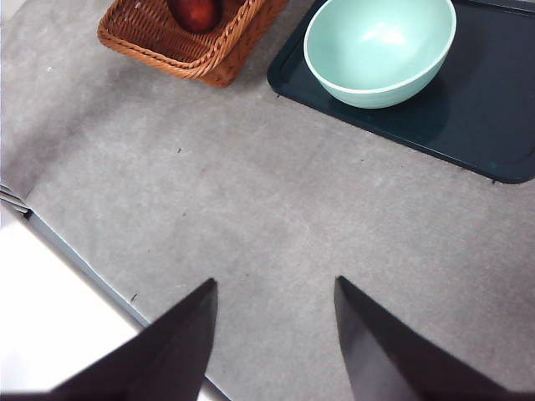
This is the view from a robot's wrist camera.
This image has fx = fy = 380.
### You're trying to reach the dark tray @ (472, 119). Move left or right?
right

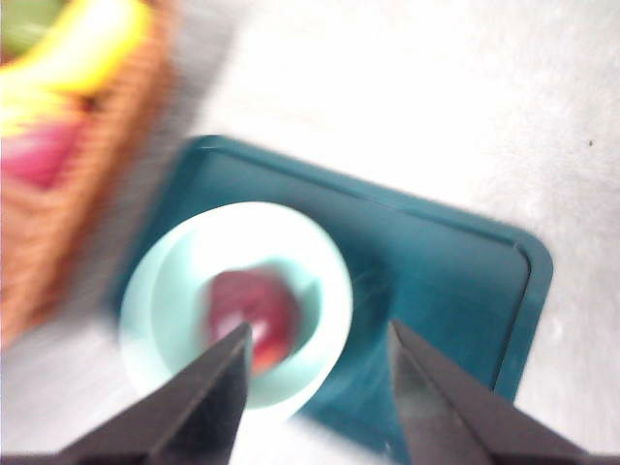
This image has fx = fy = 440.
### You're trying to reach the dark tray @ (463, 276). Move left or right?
right

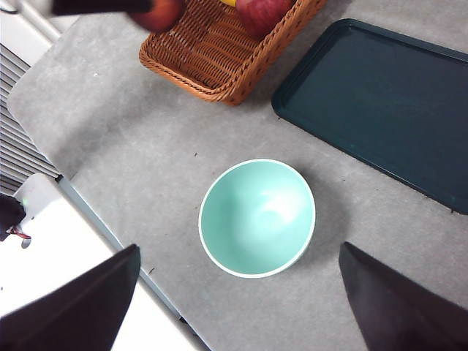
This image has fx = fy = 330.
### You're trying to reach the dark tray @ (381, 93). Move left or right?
right

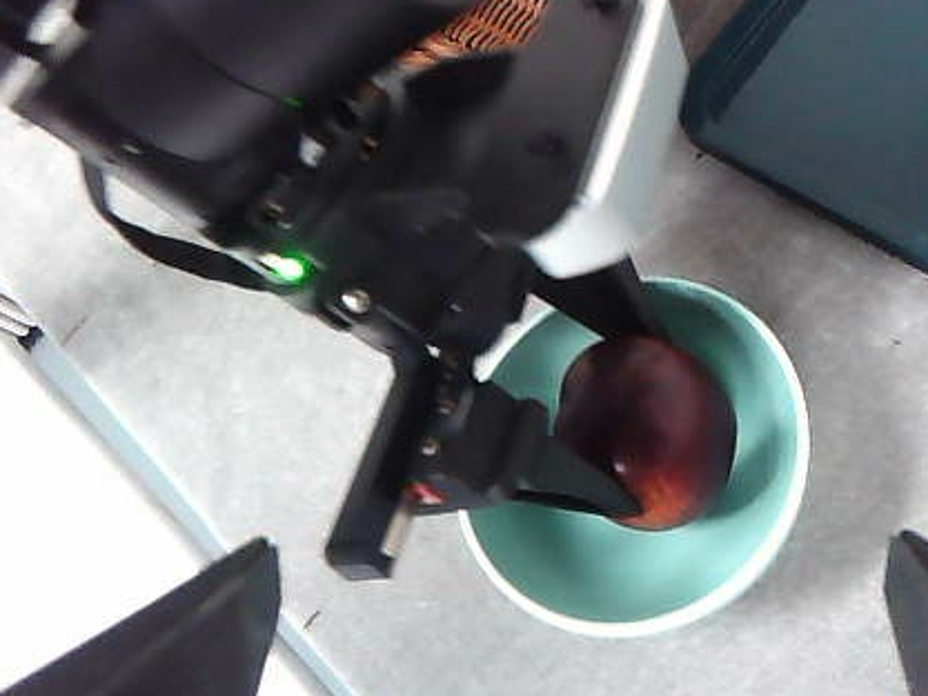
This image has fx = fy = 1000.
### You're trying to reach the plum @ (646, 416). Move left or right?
right

